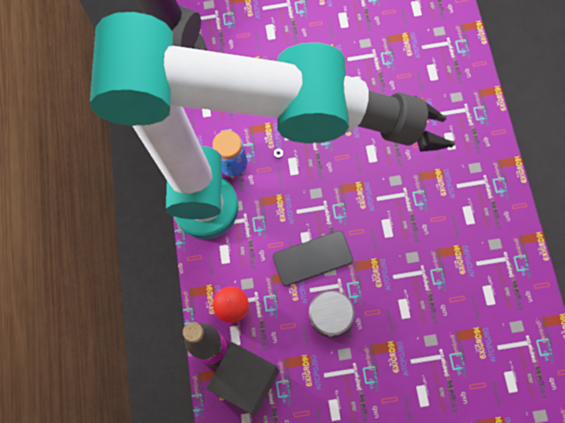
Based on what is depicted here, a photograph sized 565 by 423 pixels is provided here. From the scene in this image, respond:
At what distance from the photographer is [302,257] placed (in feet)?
4.45

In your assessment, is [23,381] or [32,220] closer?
[23,381]

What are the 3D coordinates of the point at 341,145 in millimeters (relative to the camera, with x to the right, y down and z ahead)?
(122, -136, 1439)

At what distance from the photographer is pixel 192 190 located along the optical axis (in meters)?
1.20

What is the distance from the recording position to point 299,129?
0.97m

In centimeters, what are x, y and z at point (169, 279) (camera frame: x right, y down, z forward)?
(-35.7, 21.7, 220.3)

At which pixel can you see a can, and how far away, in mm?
(331, 314), 1292 mm

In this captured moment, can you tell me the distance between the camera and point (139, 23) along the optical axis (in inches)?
33.91

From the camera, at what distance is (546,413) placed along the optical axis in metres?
1.25

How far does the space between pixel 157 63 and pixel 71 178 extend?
3.554ft

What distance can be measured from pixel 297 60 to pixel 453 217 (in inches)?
22.44

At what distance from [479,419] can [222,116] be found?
0.79m

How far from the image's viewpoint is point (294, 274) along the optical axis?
4.421 ft

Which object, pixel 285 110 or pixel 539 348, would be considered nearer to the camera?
pixel 285 110

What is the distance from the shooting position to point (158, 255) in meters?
2.23

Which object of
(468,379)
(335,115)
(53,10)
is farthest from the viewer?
(53,10)

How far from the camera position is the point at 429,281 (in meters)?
1.34

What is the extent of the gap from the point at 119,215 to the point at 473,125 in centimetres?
127.1

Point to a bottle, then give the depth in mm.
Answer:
[205,343], 1146 mm

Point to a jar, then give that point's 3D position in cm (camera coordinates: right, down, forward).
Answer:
[230, 152], at (-9.9, -11.3, 133.7)

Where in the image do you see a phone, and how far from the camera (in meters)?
(312,258), 1.356 meters
